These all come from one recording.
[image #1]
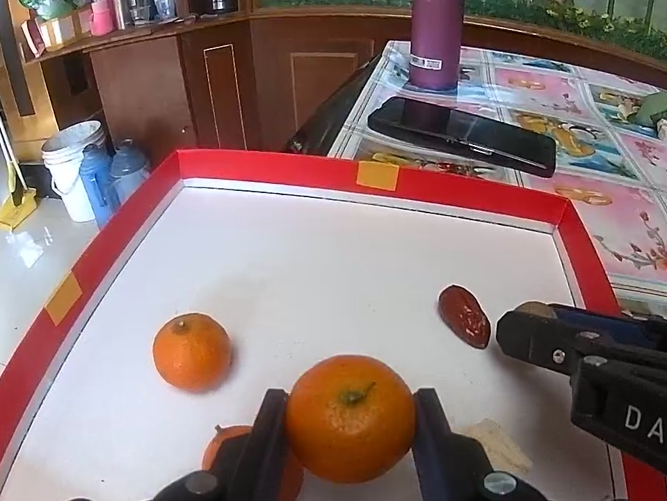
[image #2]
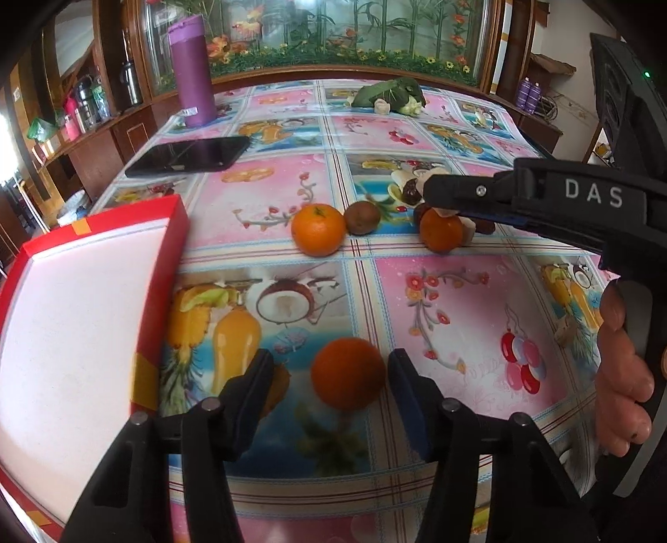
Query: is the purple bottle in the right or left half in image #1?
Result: right
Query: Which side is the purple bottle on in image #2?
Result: left
